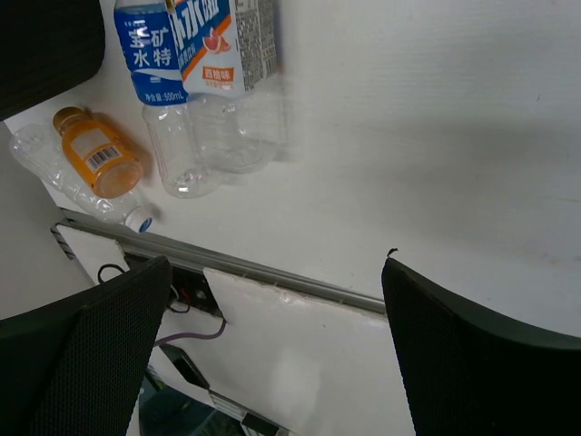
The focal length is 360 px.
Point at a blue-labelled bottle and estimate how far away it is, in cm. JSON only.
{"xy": [142, 22], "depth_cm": 25.8}
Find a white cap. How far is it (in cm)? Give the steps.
Position in the image: (140, 218)
Opposite edges: (132, 230), (147, 208)
Apparent size = sqrt((147 - 132)^2 + (230 - 208)^2) = 27 px
Real size: about 3.5 cm
Depth = focal length * real size / apparent size = 360 * 3.5 / 27 = 46.7 cm
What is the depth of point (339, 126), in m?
0.296
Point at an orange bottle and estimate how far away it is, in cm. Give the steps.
Position in the image: (93, 149)
Opposite edges: (61, 109), (128, 191)
Apparent size = sqrt((128 - 61)^2 + (191 - 109)^2) = 106 px
Real size: about 12.5 cm
Depth = focal length * real size / apparent size = 360 * 12.5 / 106 = 42.5 cm
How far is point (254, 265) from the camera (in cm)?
47.7
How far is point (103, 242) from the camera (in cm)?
65.5
